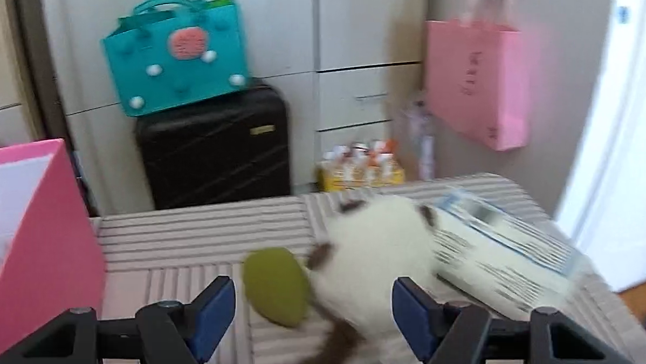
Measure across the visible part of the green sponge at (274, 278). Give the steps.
Actual size ≈ 5.0 cm
Edge pixels: (271, 247), (281, 326)
Size in pixels = √((281 − 271)² + (326 − 247)²) = 80 px
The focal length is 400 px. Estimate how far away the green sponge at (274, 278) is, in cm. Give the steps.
Distance from the camera = focal length × actual size / size in pixels = 400 × 5.0 / 80 = 25.0 cm
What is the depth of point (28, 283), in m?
0.149
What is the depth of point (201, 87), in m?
0.842
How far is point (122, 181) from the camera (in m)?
1.077
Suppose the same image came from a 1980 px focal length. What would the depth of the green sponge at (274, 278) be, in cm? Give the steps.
Distance from the camera = focal length × actual size / size in pixels = 1980 × 5.0 / 80 = 123.8 cm
